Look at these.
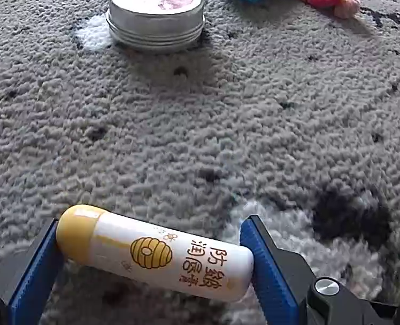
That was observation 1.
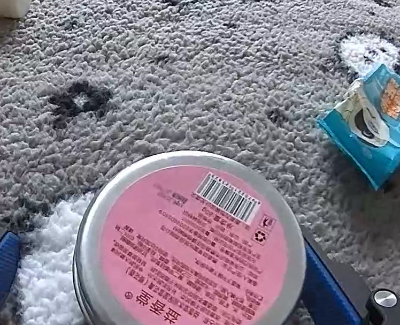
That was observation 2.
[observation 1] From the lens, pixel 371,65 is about 226mm away.
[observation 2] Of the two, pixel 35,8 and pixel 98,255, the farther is pixel 35,8.
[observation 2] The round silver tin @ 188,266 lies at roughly 82mm from the camera.
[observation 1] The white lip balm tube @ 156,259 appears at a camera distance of 98mm.
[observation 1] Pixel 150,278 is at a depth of 100mm.
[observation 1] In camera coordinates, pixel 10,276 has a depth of 76mm.
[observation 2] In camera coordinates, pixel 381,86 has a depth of 158mm.
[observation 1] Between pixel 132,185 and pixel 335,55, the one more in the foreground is pixel 132,185.
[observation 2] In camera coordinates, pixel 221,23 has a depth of 197mm.
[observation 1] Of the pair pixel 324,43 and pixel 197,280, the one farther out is pixel 324,43.
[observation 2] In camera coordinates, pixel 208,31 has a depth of 186mm.
